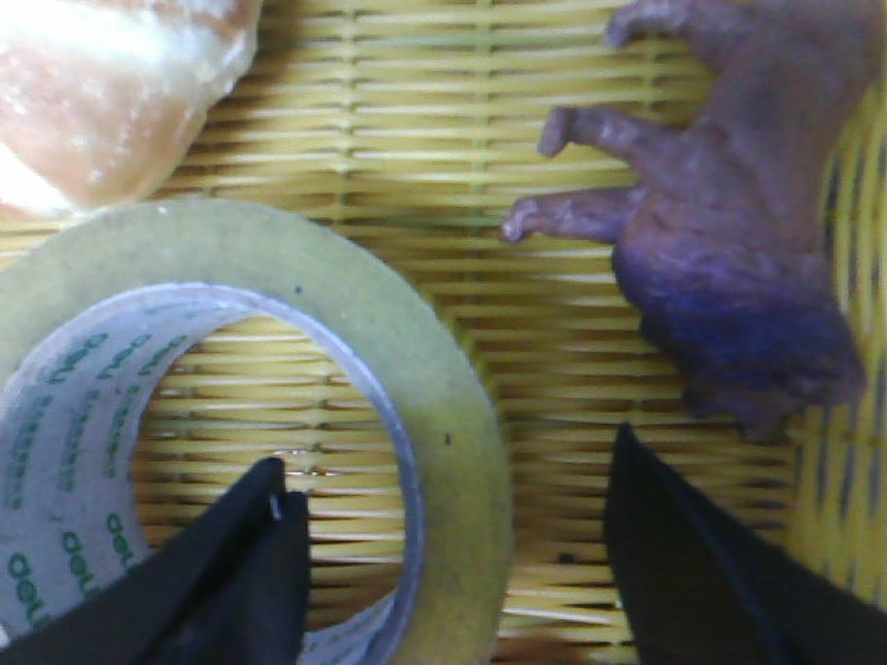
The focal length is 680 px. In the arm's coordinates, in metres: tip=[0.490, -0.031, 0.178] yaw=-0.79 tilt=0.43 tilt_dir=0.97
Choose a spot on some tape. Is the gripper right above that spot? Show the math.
Tape: at (112, 298)
Where the gripper would land: (456, 503)
Offset right in the image: about -0.060 m
Offset up in the image: about 0.036 m
Image right, in the arm's axes = (cos(yaw), sin(yaw)) = (cos(-0.79), sin(-0.79)) = (0.704, -0.710)
Image up, in the arm's axes = (-sin(yaw), cos(yaw)) = (0.710, 0.704)
Move = offset right * image right + offset up * image up = -0.060 * (0.704, -0.710) + 0.036 * (0.710, 0.704) = (-0.017, 0.068) m
Target = tip + move = (0.490, -0.031) + (-0.017, 0.068) = (0.473, 0.037) m
Length of the move = sqrt((-0.017)^2 + 0.068^2) = 0.070 m
Lined up (within 0.02 m)? 0.070 >= 0.02, so no
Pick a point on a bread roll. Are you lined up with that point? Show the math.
Bread roll: at (112, 82)
Where the gripper would land: (456, 503)
Offset right in the image: about -0.064 m
Offset up in the image: about 0.079 m
Image right, in the arm's axes = (cos(yaw), sin(yaw)) = (cos(-0.79), sin(-0.79)) = (0.704, -0.710)
Image up, in the arm's axes = (-sin(yaw), cos(yaw)) = (0.710, 0.704)
Move = offset right * image right + offset up * image up = -0.064 * (0.704, -0.710) + 0.079 * (0.710, 0.704) = (0.011, 0.101) m
Target = tip + move = (0.490, -0.031) + (0.011, 0.101) = (0.501, 0.070) m
Length of the move = sqrt(0.011^2 + 0.101^2) = 0.102 m
Lined up (within 0.02 m)? 0.102 >= 0.02, so no
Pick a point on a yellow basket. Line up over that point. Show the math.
Yellow basket: at (383, 121)
Where the gripper would land: (456, 503)
Offset right in the image: about -0.019 m
Offset up in the image: about 0.083 m
Image right, in the arm's axes = (cos(yaw), sin(yaw)) = (cos(-0.79), sin(-0.79)) = (0.704, -0.710)
Image up, in the arm's axes = (-sin(yaw), cos(yaw)) = (0.710, 0.704)
Move = offset right * image right + offset up * image up = -0.019 * (0.704, -0.710) + 0.083 * (0.710, 0.704) = (0.046, 0.072) m
Target = tip + move = (0.490, -0.031) + (0.046, 0.072) = (0.536, 0.041) m
Length of the move = sqrt(0.046^2 + 0.072^2) = 0.085 m
Lined up before moving (within 0.02 m)? 0.085 >= 0.02, so no
